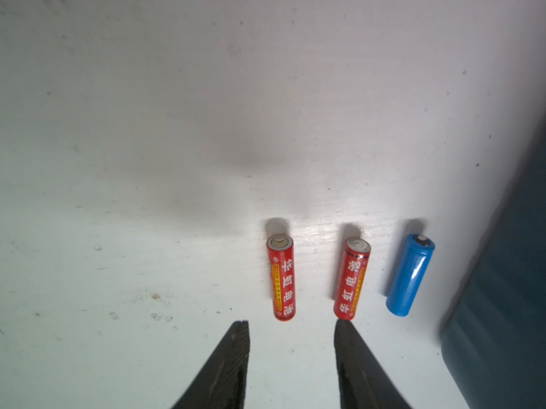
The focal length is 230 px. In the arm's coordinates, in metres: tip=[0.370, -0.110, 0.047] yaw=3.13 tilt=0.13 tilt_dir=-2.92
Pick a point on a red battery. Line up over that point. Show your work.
Red battery: at (280, 243)
Where the gripper would land: (289, 285)
Error right in the image ≈ -0.003 m
Error up in the image ≈ 0.022 m
Image right, in the arm's axes = (cos(yaw), sin(yaw)) = (cos(3.13), sin(3.13)) = (-1.000, 0.012)
Image up, in the arm's axes = (-sin(yaw), cos(yaw)) = (-0.012, -1.000)
Move = error right * image right + error up * image up = -0.003 * (-1.000, 0.012) + 0.022 * (-0.012, -1.000) = (0.003, -0.022) m
Target = tip + move = (0.370, -0.110) + (0.003, -0.022) = (0.373, -0.132) m
Distance to move = sqrt(0.003^2 + (-0.022)^2) = 0.022 m
Already lined up (within 0.02 m)? 0.022 >= 0.02, so no
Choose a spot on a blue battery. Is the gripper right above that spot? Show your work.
Blue battery: at (419, 247)
Where the gripper would land: (289, 285)
Error right in the image ≈ 0.069 m
Error up in the image ≈ 0.015 m
Image right, in the arm's axes = (cos(yaw), sin(yaw)) = (cos(3.13), sin(3.13)) = (-1.000, 0.012)
Image up, in the arm's axes = (-sin(yaw), cos(yaw)) = (-0.012, -1.000)
Move = error right * image right + error up * image up = 0.069 * (-1.000, 0.012) + 0.015 * (-0.012, -1.000) = (-0.069, -0.014) m
Target = tip + move = (0.370, -0.110) + (-0.069, -0.014) = (0.301, -0.124) m
Distance to move = sqrt((-0.069)^2 + (-0.014)^2) = 0.070 m
Lined up (within 0.02 m)? 0.070 >= 0.02, so no
